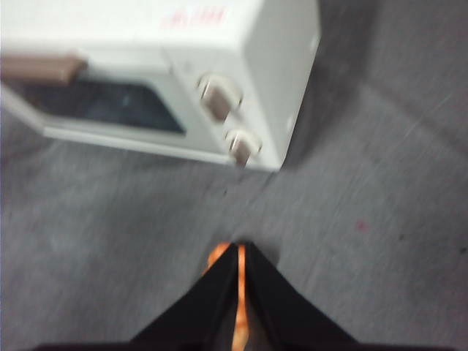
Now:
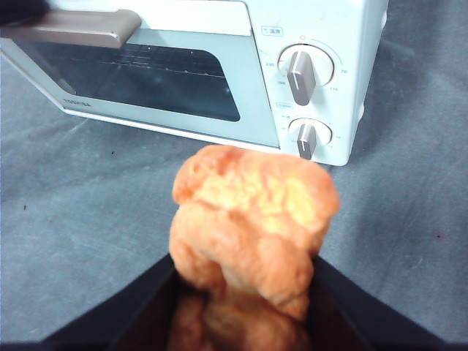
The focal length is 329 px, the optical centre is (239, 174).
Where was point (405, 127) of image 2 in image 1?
[338, 133]
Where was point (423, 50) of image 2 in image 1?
[357, 64]
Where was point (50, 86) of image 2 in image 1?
[29, 108]
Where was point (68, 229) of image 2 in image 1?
[47, 235]
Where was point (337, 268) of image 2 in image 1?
[274, 257]
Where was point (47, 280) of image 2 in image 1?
[29, 280]
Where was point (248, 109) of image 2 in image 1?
[191, 123]
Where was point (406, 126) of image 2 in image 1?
[339, 132]
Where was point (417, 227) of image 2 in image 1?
[343, 219]
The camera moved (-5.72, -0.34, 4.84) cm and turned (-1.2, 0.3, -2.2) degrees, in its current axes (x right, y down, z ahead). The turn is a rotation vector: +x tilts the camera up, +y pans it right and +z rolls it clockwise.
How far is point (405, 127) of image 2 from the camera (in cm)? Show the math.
In image 1: (338, 133)
Lens distortion: small
Without the rotation = (338, 133) rotated by (1.2, -0.3, 2.2) degrees = (338, 130)
Disparity in x = 338 - 405 = -67 px
Pixels from centre = 338 - 239 = 99 px
Depth = (focal length · move right - pixels from centre · move ahead) / disparity = (329 · (-5.72) - 99 · 4.84) / (-67) = (-1881.88 - 479.16) / (-67) = -2361.04 / (-67) = 35.2 cm
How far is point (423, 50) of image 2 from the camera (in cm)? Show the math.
In image 1: (357, 64)
Lens distortion: small
Without the rotation = (357, 64) rotated by (1.2, -0.3, 2.2) degrees = (360, 61)
Disparity in x = 360 - 423 = -63 px
Pixels from centre = 360 - 239 = 121 px
Depth = (focal length · move right - pixels from centre · move ahead) / disparity = (329 · (-5.72) - 121 · 4.84) / (-63) = (-1881.88 - 585.64) / (-63) = -2467.52 / (-63) = 39.2 cm
